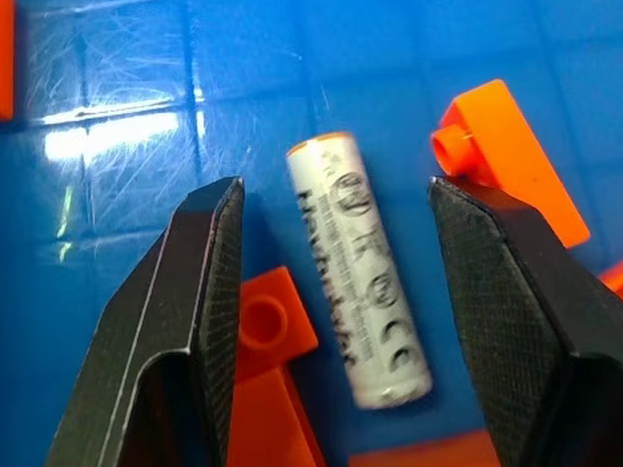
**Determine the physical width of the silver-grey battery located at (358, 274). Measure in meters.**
0.014 m

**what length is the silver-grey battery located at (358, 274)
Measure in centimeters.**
5.1 cm

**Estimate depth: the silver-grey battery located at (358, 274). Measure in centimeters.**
9.8 cm

